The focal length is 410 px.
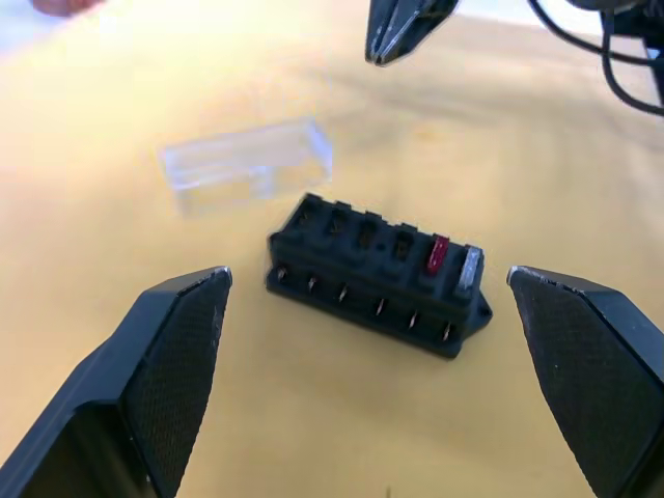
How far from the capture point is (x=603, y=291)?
2.98 inches

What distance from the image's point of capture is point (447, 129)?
26.5cm

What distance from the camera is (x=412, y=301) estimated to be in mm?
159

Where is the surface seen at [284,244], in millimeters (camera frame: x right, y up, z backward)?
(-20, 1, -169)

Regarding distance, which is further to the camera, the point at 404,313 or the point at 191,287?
the point at 404,313

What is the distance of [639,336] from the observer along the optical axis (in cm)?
6.5

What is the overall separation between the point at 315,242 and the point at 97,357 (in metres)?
0.111

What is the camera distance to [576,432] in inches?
2.94

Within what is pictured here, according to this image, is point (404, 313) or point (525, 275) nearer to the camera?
point (525, 275)

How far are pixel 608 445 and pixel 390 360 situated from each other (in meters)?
0.100

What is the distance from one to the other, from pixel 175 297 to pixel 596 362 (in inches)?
2.97

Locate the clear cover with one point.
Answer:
(246, 163)

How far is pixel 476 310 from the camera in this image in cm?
17.0

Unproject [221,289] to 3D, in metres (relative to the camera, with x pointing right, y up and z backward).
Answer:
(-0.026, -0.010, -0.096)

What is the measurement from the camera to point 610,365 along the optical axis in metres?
0.066

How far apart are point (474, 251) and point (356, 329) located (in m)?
0.059

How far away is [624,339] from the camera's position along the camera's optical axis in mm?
64

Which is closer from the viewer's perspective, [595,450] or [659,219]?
[595,450]
